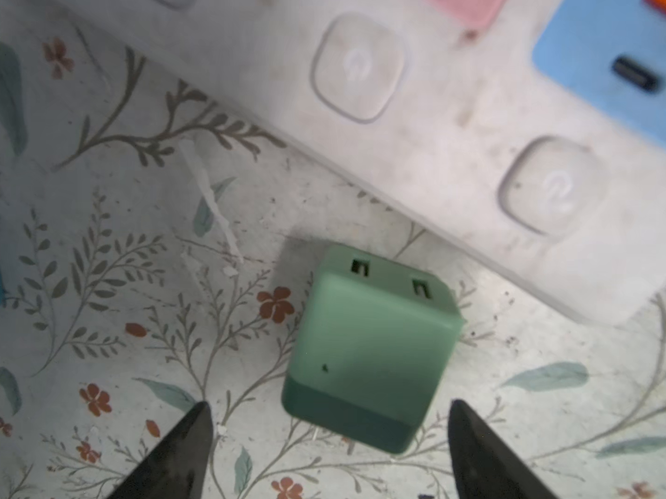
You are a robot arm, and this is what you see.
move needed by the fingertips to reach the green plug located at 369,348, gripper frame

In the tool frame, the green plug located at 369,348 is offset from the fingertips by 11 millimeters right, 28 millimeters up and 1 millimeter back.

